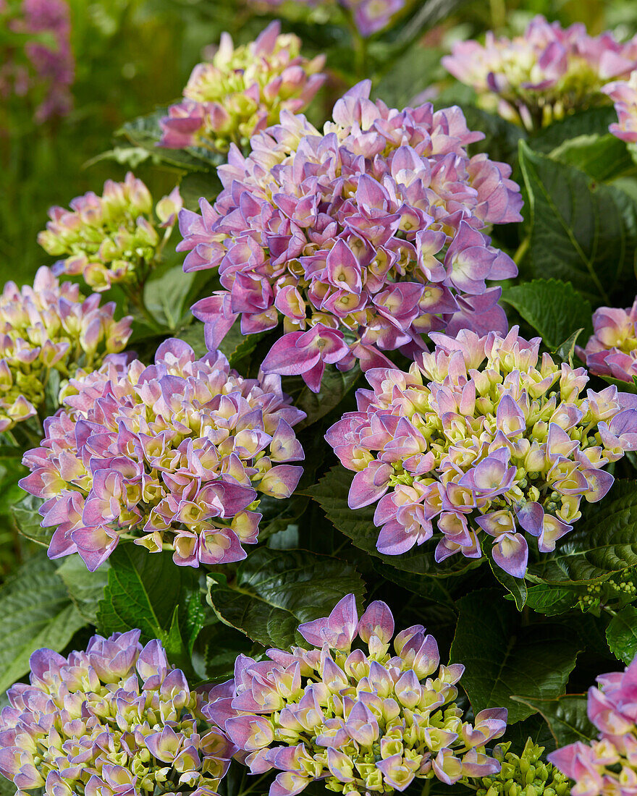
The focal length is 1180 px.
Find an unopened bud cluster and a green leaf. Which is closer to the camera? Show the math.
Unopened bud cluster: pixel (111, 233), depth ≈ 62.3 cm
Green leaf: pixel (369, 533), depth ≈ 48.8 cm
Depths: 48.8 < 62.3
Answer: green leaf
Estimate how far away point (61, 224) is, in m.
0.622
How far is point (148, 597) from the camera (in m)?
0.542
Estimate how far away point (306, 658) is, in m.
0.458
